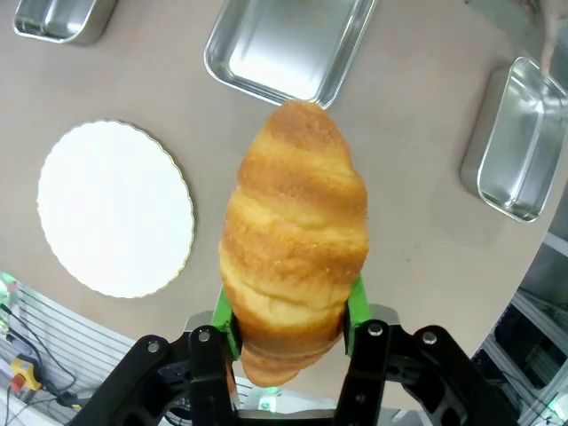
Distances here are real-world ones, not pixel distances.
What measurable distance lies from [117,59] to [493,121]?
426mm

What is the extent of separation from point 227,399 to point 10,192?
0.473m

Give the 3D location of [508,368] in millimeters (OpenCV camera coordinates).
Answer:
(1024, 680, 1088)

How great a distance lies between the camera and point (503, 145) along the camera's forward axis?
0.340 metres

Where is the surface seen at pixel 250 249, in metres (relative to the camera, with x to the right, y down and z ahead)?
(-0.011, 0.010, 0.107)

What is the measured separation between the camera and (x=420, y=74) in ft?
1.032

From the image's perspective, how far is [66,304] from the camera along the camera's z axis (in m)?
0.397

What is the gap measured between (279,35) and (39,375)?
38.57 inches

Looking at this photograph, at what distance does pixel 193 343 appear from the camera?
97 millimetres

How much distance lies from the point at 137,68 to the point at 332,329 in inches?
13.28

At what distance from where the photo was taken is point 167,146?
335mm

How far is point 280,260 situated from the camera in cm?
10.4

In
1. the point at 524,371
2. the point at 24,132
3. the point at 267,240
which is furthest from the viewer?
the point at 524,371

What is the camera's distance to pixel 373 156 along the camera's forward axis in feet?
1.126

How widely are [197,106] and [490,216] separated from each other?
39.2 centimetres

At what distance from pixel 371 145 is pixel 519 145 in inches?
8.64

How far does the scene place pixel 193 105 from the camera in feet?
1.056

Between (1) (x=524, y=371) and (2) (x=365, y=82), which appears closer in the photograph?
(2) (x=365, y=82)

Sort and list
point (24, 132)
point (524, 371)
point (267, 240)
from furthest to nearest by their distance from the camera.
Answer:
1. point (524, 371)
2. point (24, 132)
3. point (267, 240)

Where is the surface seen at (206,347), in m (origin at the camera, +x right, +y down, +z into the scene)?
(-0.025, 0.041, 0.095)

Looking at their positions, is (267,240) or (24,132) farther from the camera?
(24,132)

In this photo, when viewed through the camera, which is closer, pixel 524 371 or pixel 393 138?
pixel 393 138

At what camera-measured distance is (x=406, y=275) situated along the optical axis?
0.389m
